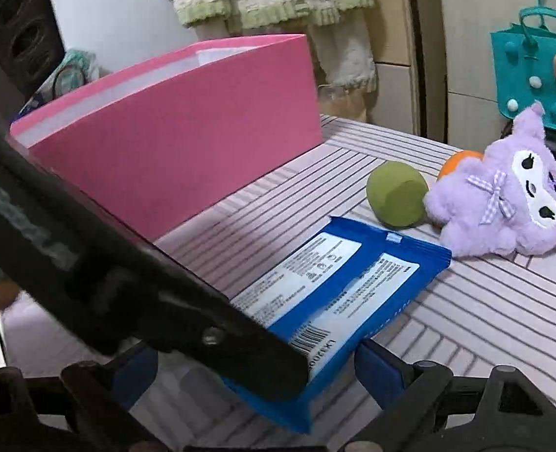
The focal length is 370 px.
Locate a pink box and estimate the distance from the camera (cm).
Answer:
(182, 145), 24.9 cm

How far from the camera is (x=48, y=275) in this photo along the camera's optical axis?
59 millimetres

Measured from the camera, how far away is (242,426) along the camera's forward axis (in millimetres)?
135

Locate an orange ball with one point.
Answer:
(457, 158)

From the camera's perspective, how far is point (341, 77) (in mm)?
1105

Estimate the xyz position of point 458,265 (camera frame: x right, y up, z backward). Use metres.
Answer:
(0.102, -0.020, -0.188)

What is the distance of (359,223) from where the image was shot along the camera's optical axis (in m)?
0.21

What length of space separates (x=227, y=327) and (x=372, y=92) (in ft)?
4.04

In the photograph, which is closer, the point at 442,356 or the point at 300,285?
the point at 442,356

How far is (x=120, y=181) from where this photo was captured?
0.23 metres

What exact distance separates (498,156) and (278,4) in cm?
81.1

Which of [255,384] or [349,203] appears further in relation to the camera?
[349,203]

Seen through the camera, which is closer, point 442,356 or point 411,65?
point 442,356

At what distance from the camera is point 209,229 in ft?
0.85

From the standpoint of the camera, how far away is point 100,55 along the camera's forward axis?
3.771ft

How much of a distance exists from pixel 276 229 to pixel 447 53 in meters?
0.85

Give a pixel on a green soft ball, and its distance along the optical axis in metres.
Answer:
(397, 194), 0.214 metres

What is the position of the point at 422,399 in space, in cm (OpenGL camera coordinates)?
(3.7, -4.3, -8.0)

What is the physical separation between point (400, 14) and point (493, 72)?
1.166 feet

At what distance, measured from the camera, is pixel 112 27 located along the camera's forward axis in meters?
1.13

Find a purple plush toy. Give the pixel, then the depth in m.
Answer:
(515,199), 0.174 m
